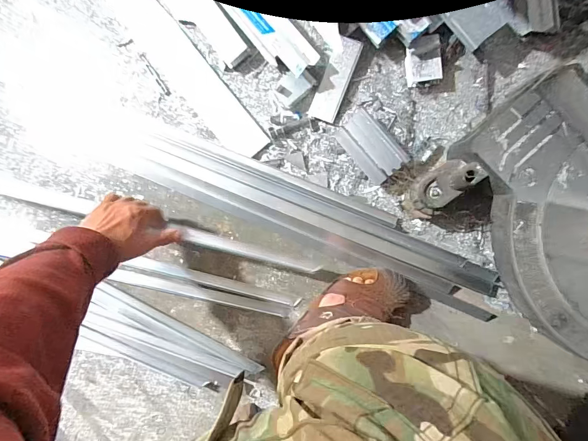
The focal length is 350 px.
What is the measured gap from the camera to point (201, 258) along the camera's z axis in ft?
2.023

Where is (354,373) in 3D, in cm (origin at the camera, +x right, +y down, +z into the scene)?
(3.2, 8.1, 18.4)

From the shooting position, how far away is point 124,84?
608 millimetres

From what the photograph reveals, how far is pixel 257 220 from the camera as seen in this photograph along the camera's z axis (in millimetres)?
610

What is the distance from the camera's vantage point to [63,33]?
61.7cm

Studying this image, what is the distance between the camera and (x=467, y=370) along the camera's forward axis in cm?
16.3

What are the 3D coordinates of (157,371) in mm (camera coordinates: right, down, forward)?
(-244, 270, 623)

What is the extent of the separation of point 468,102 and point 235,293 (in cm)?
50.7

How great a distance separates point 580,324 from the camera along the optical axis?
0.443m

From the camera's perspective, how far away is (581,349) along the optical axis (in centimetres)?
44.0

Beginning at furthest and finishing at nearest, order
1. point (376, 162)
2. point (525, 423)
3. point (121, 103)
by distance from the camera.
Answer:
point (121, 103) > point (376, 162) > point (525, 423)

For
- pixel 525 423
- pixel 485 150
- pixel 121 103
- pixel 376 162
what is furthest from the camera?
pixel 121 103

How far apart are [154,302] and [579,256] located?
2.123 ft

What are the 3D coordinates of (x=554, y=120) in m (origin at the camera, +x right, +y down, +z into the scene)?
(0.325, -0.125, 0.436)

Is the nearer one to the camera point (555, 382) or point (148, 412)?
point (555, 382)

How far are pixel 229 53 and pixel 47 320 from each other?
0.481m

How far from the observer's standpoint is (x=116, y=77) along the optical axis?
2.005 feet

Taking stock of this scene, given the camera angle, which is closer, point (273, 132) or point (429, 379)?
point (429, 379)

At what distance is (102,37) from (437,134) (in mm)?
600

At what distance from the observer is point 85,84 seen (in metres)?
0.616

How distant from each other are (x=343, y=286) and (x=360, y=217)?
11.9 centimetres

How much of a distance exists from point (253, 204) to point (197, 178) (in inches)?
4.22

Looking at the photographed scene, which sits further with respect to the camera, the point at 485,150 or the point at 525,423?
the point at 485,150
